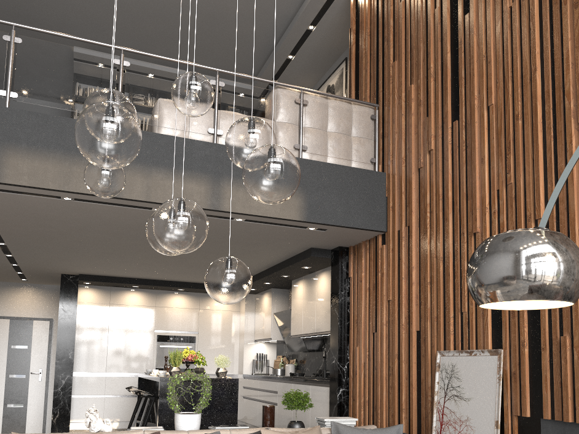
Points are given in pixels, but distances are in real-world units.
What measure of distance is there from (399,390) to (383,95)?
301 centimetres

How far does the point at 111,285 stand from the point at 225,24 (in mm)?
4267

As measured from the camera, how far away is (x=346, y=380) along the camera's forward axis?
5.66 meters

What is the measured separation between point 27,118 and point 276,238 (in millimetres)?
2525

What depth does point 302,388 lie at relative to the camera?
21.4 feet

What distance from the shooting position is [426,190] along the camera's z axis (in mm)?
4812

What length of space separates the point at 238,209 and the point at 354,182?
1.22 m

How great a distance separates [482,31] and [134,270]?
552 cm

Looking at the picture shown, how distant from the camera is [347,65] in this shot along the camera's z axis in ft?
26.1

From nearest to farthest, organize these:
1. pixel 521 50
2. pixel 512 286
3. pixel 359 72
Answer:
pixel 512 286
pixel 521 50
pixel 359 72

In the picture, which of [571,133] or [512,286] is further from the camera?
[571,133]

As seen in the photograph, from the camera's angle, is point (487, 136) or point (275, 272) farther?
point (275, 272)

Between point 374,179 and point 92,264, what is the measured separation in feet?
13.8

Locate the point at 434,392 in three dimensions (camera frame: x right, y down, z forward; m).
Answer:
(1.20, 1.44, 4.27)

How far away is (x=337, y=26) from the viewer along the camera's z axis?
758 cm

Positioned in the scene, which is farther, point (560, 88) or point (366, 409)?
point (366, 409)

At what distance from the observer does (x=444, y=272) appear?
14.6 ft

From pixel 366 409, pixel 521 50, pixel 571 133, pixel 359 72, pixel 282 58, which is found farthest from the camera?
pixel 282 58

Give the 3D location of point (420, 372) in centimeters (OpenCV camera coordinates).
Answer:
(114, 134, 452)

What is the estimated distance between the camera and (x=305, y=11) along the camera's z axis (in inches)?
288

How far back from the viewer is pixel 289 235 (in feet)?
18.4

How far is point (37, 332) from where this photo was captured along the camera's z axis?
9.13 m

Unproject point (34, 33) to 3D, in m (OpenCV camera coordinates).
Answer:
(-3.64, -2.57, 8.25)
